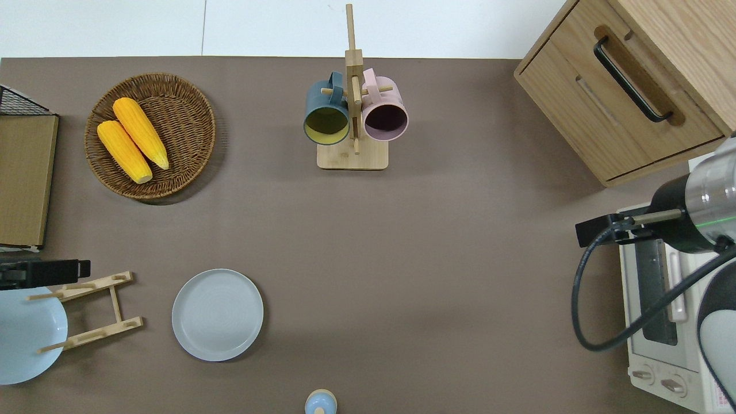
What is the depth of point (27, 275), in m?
0.405
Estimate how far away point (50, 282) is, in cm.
42.7
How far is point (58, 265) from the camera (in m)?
0.437
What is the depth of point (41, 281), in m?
0.417
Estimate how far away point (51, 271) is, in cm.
43.6
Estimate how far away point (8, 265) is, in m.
0.389
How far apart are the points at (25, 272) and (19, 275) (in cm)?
0.6
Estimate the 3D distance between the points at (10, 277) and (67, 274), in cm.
8.1
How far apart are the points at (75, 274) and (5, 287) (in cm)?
9.4
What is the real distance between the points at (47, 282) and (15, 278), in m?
0.033
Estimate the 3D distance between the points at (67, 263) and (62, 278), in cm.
4.5
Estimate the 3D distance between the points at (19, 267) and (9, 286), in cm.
2.0
